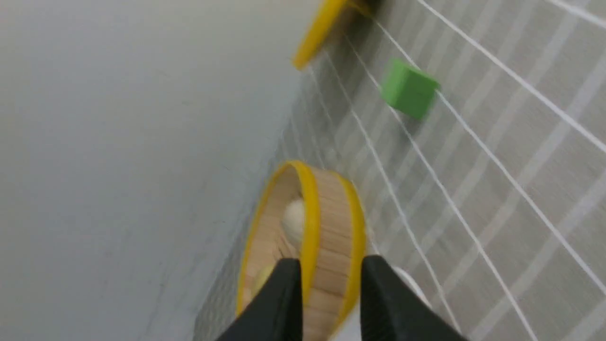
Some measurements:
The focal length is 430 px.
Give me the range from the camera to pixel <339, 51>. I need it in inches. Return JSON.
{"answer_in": 25.9}

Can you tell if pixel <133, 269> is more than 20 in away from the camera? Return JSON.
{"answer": true}

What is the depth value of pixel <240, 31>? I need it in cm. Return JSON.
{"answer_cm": 77.5}

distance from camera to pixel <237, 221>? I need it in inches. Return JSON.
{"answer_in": 40.2}

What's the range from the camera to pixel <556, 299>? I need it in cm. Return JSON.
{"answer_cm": 24.4}

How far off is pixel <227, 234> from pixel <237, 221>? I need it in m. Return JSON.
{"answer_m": 0.047}

